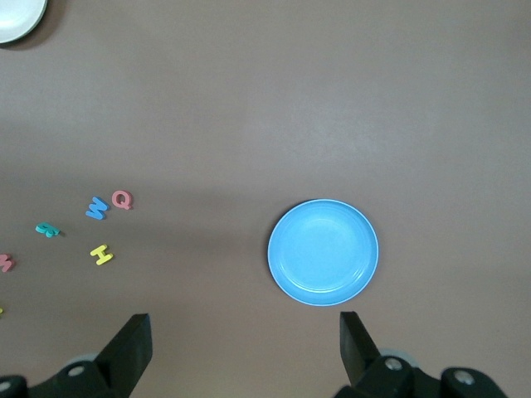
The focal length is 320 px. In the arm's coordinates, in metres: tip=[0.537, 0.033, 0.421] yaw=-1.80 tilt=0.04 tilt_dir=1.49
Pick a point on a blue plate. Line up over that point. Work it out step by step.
Blue plate: at (323, 242)
Going straight down, the gripper lands at: (268, 204)
Offset right in the image ≈ 0.102 m
Offset up in the image ≈ -0.071 m
Image right, in the arm's axes = (cos(yaw), sin(yaw)) = (cos(-1.80), sin(-1.80)) = (-0.227, -0.974)
Image up, in the arm's axes = (-sin(yaw), cos(yaw)) = (0.974, -0.227)
Move = offset right × image right + offset up × image up = 0.102 × (-0.227, -0.974) + (-0.071) × (0.974, -0.227) = (-0.092, -0.083) m
Target = tip + move = (0.537, 0.033) + (-0.092, -0.083) = (0.445, -0.050) m
Distance to move = √((-0.092)² + (-0.083)²) = 0.124 m
Lined up to begin with (within 0.02 m)? 0.124 ≥ 0.02, so no
